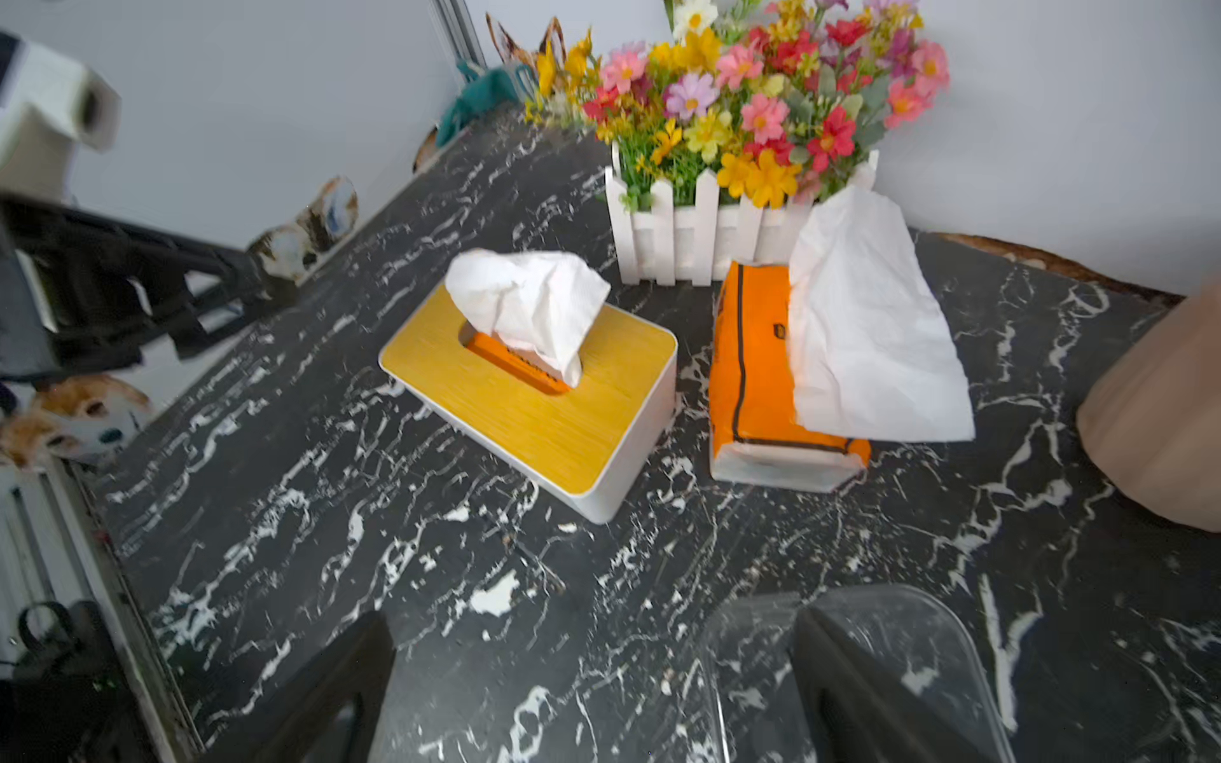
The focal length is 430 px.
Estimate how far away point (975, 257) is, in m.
0.394
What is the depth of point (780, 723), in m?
0.271
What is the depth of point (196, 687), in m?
0.352
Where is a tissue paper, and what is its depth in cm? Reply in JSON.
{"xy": [879, 379], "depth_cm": 25.4}
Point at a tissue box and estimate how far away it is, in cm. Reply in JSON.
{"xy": [765, 451], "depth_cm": 28.2}
